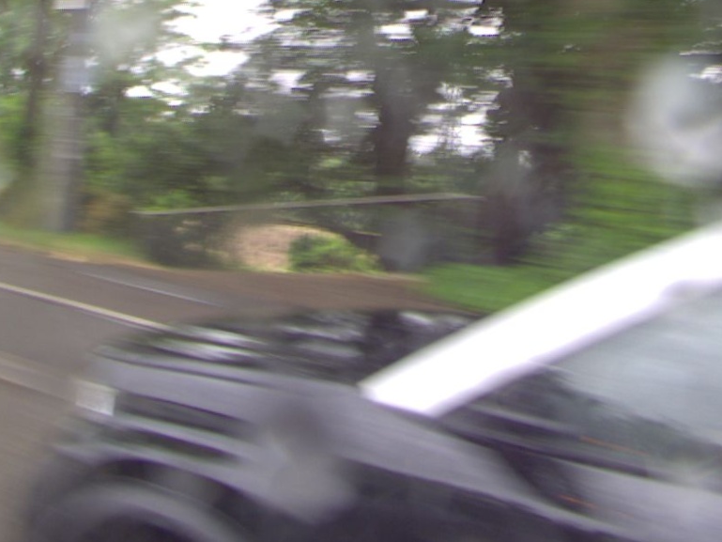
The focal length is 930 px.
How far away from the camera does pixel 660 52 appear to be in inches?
322

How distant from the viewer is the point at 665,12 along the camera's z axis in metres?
8.25

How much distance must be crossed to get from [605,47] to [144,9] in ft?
95.8

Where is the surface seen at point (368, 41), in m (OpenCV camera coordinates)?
(0.11, -3.06, 12.58)

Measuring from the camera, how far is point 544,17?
1464 cm

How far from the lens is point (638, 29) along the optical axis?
831 cm

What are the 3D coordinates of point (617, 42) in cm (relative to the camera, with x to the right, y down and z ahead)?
(236, -203, 839)

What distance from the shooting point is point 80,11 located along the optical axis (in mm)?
11130

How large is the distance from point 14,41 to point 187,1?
684cm

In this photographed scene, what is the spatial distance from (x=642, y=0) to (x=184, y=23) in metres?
31.5

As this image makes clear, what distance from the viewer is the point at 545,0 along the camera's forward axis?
15011mm

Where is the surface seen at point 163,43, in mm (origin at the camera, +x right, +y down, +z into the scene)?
(-8048, -8976, 37176)

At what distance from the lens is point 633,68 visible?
8.28 meters

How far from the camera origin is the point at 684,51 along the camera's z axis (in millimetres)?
8301

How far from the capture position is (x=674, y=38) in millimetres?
8291
